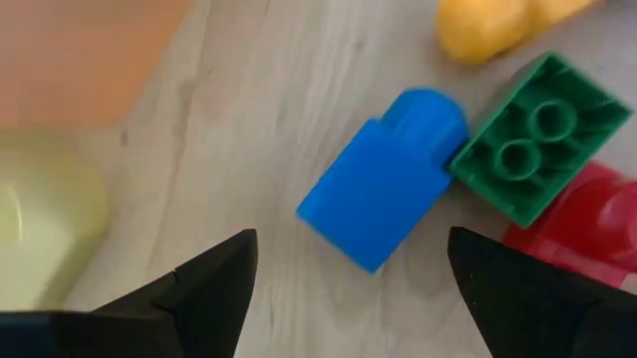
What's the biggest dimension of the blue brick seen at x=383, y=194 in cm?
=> 6.3
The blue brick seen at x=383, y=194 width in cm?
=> 3.4
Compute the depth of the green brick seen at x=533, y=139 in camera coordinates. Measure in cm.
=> 10.4
